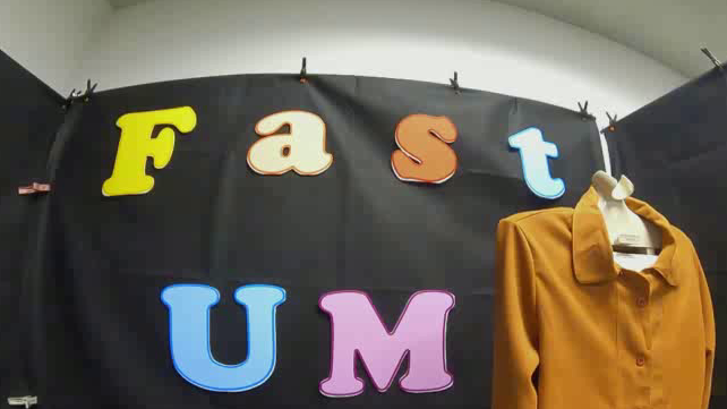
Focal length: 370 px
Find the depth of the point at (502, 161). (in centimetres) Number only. 117.0
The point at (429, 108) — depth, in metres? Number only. 1.192
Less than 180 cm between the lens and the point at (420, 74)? Yes.
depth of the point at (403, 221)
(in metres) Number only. 1.025
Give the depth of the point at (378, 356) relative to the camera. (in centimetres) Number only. 86.2
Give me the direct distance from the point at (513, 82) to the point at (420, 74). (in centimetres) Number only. 39.8
